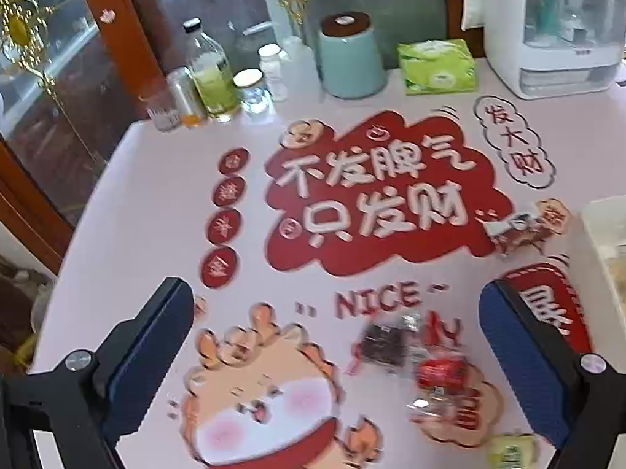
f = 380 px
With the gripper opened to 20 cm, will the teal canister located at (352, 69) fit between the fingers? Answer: yes
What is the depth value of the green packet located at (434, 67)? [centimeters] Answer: 59.1 cm
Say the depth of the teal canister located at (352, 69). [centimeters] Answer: 61.2 cm
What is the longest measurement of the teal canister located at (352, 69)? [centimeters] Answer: 15.0 cm
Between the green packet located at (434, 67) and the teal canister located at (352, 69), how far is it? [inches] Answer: 5.4 in
